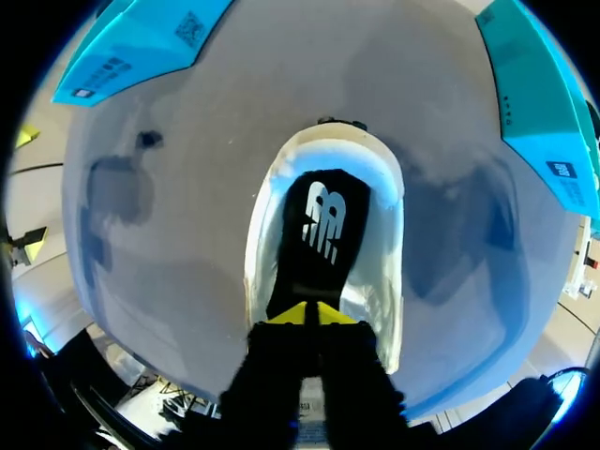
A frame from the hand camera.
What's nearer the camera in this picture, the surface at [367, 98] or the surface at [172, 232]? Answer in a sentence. The nearer to the camera, of the surface at [367, 98] and the surface at [172, 232], is the surface at [367, 98].
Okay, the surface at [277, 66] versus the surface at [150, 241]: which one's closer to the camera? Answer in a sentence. Between the surface at [277, 66] and the surface at [150, 241], the one that comes first in depth is the surface at [277, 66].
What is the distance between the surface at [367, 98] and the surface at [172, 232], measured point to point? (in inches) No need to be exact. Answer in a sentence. The real-world distance between the surface at [367, 98] and the surface at [172, 232] is approximately 10 in.
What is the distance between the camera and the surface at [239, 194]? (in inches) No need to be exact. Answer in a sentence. The surface at [239, 194] is at a depth of 7 in.
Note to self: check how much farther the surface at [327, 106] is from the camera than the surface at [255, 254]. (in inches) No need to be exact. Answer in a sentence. From the viewpoint, the surface at [327, 106] is farther than the surface at [255, 254] by approximately 2 in.
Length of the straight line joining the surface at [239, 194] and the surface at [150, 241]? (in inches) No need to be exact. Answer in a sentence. The surface at [239, 194] and the surface at [150, 241] are 6 in apart.
